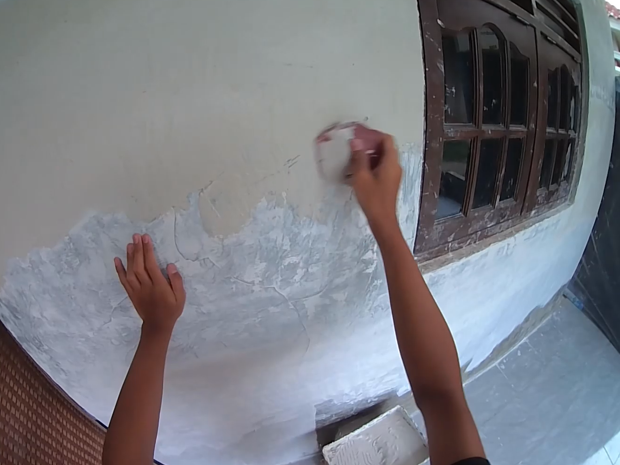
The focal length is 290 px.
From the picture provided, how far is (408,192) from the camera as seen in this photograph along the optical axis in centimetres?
51.3

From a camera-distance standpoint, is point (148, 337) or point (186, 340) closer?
point (148, 337)

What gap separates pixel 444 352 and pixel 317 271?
269 millimetres

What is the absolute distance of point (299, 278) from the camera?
0.516 meters

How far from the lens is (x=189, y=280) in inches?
17.20

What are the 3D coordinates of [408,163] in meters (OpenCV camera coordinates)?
(0.178, -0.121, 0.482)

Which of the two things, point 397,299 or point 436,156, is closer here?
point 397,299

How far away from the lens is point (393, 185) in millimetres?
379

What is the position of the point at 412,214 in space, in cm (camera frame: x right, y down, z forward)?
(20.2, -3.5, 54.2)

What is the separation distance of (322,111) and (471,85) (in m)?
0.395

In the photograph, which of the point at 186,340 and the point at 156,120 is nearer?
the point at 156,120

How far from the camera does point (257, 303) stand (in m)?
0.512

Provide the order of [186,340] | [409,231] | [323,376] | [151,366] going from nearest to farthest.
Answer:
[151,366] → [186,340] → [409,231] → [323,376]

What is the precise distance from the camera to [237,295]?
0.485 m

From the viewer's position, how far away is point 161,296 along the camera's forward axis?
397 mm

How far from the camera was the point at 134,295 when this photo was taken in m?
0.391

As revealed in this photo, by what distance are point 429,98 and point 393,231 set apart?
301mm

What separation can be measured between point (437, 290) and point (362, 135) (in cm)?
50.2

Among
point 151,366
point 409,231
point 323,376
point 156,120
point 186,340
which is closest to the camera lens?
point 156,120

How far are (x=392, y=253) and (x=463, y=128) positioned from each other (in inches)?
15.20

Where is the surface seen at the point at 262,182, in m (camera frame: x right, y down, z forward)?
(-0.067, -0.071, 0.405)

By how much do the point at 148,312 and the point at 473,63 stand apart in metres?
0.808

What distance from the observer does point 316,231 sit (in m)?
0.479
